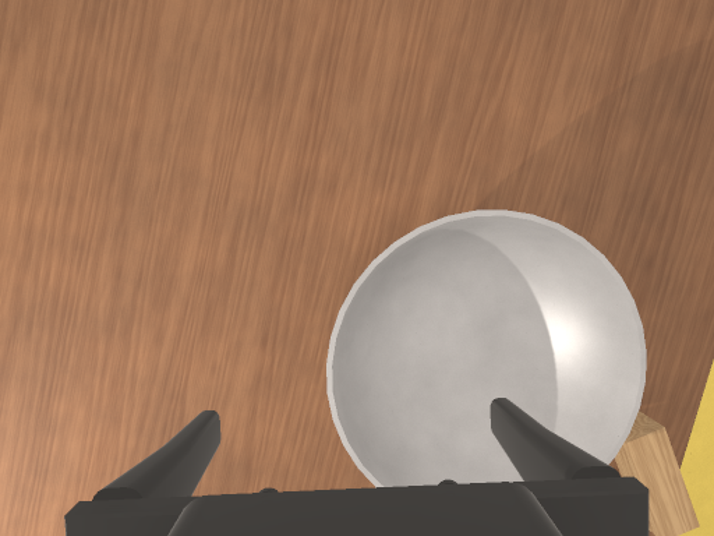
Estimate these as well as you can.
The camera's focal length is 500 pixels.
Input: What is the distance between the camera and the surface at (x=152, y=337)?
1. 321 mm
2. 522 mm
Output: 1
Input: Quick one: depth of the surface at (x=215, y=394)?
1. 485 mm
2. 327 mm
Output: 2
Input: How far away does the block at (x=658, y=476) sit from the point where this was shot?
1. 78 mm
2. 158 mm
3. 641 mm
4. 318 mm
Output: 4
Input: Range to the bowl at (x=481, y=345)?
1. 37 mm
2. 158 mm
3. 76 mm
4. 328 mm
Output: 4
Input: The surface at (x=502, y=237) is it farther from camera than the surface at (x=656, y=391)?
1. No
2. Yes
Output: 1
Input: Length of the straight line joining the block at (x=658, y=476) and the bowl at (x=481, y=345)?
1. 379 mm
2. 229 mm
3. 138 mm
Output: 3
